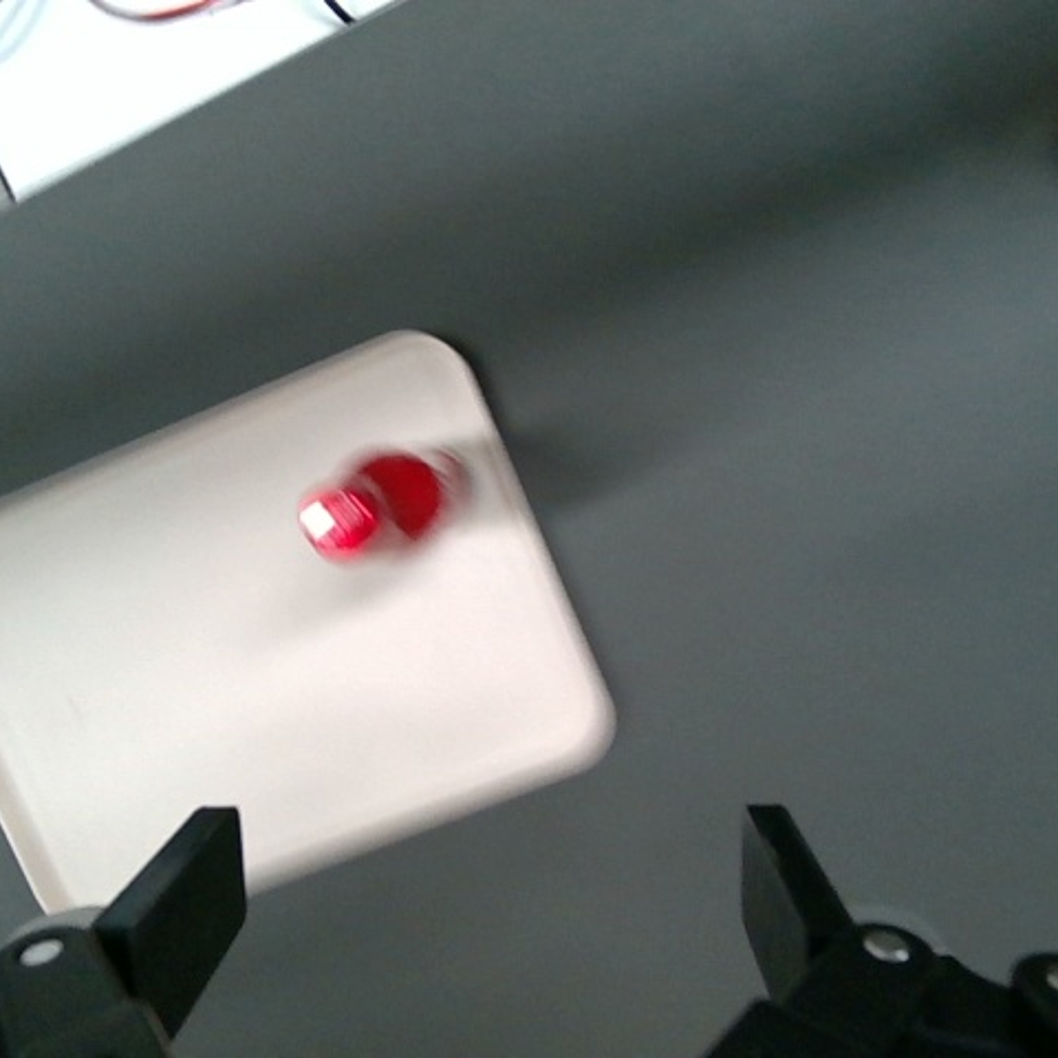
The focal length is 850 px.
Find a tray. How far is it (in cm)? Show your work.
Pixel: (217, 662)
Edge pixels: (161, 432), (341, 856)
Span in the image = sqrt((341 - 161)^2 + (856 - 432)^2) = 461 px
Real span ≈ 27.2 cm
Distance = focal length * real span / span in the image = 850 * 27.2 / 461 = 50.2 cm
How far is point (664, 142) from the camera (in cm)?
45.9
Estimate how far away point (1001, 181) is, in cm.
45.4
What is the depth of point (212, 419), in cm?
48.4
